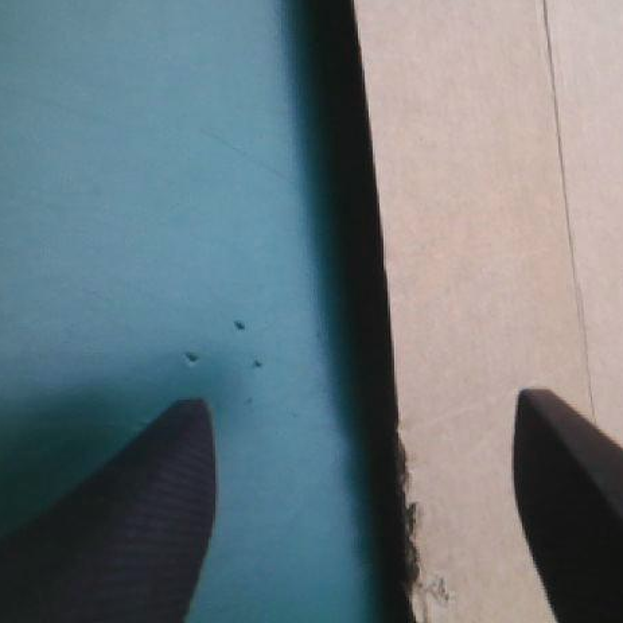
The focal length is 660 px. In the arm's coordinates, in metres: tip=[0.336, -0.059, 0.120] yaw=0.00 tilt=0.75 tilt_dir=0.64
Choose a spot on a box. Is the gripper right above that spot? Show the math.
Box: pixel (537, 180)
Spot straight below the gripper: (248, 413)
Error right in the picture: about 0.110 m
Error up in the picture: about 0.065 m
Picture right, in the arm's axes = (cos(yaw), sin(yaw)) = (cos(0.00), sin(0.00)) = (1.000, 0.000)
Picture up, in the arm's axes = (-sin(yaw), cos(yaw)) = (0.000, 1.000)
Move = error right * picture right + error up * picture up = 0.110 * (1.000, 0.000) + 0.065 * (0.000, 1.000) = (0.110, 0.065) m
Target = tip + move = (0.336, -0.059) + (0.110, 0.065) = (0.446, 0.006) m
Distance to move = sqrt(0.110^2 + 0.065^2) = 0.128 m
Lined up (within 0.02 m)? 0.128 >= 0.02, so no
